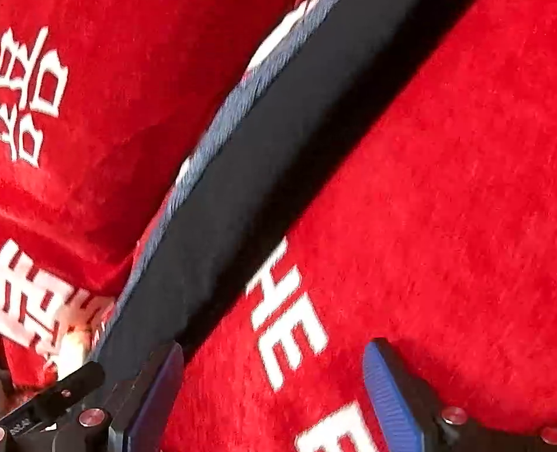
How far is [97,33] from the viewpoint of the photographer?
1.277ft

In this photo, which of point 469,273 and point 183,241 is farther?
point 183,241

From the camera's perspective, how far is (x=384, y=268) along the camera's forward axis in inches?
5.18

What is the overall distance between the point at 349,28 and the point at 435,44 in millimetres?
68

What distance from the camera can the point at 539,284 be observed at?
0.084 metres

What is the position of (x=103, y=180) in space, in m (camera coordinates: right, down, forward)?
(-0.266, -0.074, 0.502)

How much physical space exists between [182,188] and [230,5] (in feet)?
0.818

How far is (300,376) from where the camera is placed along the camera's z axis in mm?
146

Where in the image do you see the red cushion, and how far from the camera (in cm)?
(514, 206), 9.7 cm

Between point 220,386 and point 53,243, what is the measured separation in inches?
22.93

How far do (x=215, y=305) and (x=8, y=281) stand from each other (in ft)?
2.336

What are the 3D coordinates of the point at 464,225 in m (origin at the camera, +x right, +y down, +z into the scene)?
(0.063, -0.001, 0.110)

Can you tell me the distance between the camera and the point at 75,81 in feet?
1.391

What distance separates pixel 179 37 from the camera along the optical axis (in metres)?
0.395

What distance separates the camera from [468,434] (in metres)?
0.063

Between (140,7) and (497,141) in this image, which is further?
(140,7)

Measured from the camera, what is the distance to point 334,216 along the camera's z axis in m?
0.163

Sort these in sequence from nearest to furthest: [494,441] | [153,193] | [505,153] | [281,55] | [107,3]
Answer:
1. [494,441]
2. [505,153]
3. [281,55]
4. [107,3]
5. [153,193]

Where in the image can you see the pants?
[280,160]
